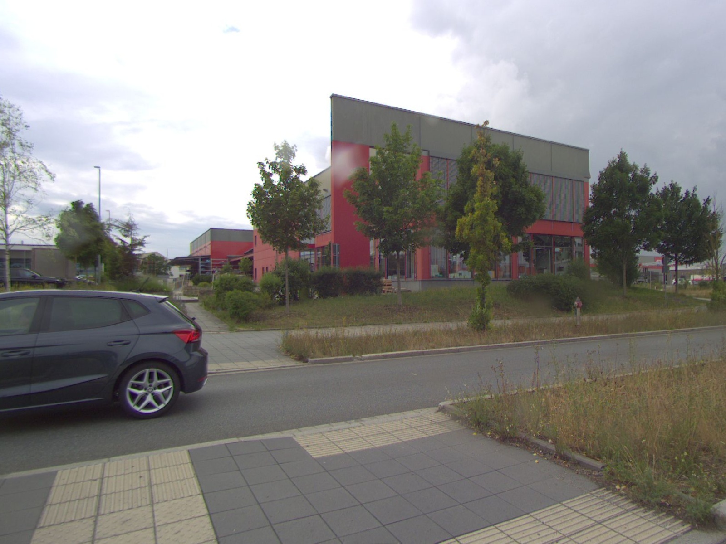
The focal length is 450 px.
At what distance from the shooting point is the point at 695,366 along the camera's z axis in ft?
20.2

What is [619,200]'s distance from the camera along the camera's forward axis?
89.0 ft

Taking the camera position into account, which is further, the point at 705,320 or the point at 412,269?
the point at 412,269

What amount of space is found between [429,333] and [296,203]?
7.65 metres

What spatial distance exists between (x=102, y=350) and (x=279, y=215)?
1201 cm

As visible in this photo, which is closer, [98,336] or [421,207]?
[98,336]

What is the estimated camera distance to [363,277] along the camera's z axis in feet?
83.2

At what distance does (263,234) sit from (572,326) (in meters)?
11.6

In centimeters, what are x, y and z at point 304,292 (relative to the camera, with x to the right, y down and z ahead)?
(-314, 108, 2415)

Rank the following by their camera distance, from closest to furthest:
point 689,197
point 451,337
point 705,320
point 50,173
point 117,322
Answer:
point 117,322 → point 451,337 → point 50,173 → point 705,320 → point 689,197

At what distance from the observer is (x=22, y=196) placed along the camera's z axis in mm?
14518

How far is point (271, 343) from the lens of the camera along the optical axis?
10876 mm

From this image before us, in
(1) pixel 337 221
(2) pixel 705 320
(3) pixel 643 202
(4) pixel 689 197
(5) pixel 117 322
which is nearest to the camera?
(5) pixel 117 322

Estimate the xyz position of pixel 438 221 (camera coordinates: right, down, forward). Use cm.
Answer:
(327, -211, 1932)

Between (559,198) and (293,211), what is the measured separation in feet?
86.1

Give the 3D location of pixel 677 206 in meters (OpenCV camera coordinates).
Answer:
(22.58, -4.50, 30.99)

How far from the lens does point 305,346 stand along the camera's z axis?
9.40 m

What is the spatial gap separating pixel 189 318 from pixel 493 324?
377 inches

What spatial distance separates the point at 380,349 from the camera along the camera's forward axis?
9958mm

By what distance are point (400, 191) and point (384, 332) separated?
23.6 feet

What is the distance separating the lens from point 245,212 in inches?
713

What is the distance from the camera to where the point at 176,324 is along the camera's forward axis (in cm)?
530

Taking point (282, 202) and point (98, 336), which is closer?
point (98, 336)
